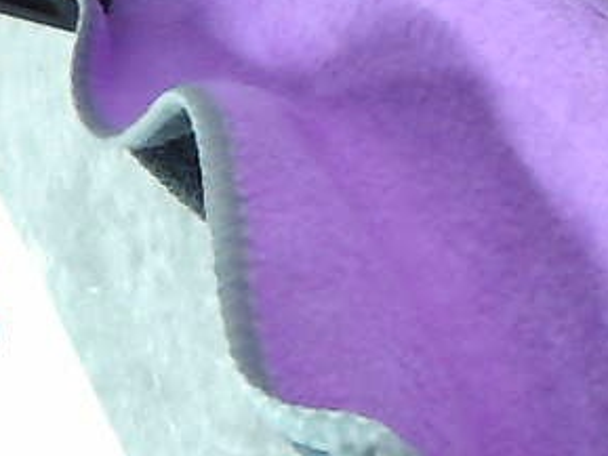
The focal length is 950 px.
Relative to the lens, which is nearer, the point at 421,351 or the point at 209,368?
the point at 421,351

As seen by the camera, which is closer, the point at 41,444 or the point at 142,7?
the point at 142,7

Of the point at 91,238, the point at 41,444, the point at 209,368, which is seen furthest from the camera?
the point at 41,444

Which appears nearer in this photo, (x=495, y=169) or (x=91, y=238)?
(x=495, y=169)

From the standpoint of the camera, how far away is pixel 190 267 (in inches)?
13.37

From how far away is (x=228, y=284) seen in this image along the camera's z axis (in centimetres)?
15.7

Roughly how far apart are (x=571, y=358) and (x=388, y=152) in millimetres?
62

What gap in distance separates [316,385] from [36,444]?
0.40 meters

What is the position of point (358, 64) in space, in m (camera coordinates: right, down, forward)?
(0.012, -0.036, 0.213)

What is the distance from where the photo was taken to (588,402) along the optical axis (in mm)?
147

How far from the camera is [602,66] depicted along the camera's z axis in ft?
0.52

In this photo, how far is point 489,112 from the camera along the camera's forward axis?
0.596 feet

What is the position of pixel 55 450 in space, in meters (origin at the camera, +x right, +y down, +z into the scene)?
(-0.122, 0.111, 0.481)

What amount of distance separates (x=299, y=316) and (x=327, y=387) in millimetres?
15

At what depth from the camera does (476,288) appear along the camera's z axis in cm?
16.8

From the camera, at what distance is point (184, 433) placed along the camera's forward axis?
35.0cm

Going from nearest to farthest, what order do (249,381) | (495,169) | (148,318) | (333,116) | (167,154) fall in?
(249,381) → (495,169) → (333,116) → (167,154) → (148,318)

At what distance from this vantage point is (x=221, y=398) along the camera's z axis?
1.057 ft

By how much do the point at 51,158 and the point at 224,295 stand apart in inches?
12.82

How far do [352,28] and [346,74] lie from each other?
10 millimetres

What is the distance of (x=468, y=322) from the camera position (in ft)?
0.54

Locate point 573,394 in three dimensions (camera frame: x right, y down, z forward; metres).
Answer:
(0.043, 0.027, 0.149)

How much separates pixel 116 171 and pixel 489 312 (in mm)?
257
